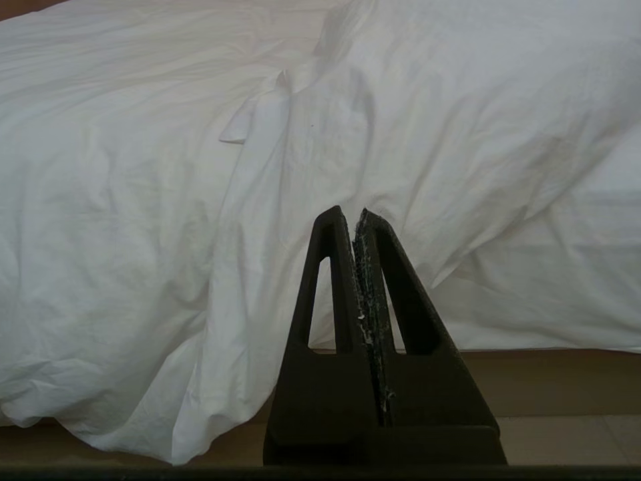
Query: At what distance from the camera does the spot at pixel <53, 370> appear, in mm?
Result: Estimated at 428 mm.
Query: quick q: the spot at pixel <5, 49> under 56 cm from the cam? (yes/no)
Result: no
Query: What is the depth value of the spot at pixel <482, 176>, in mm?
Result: Estimated at 395 mm.
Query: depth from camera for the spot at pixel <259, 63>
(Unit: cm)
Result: About 65.5 cm.
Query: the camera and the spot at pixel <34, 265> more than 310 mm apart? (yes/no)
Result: yes
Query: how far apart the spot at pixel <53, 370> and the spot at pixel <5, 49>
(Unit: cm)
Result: I'd say 62.2 cm.
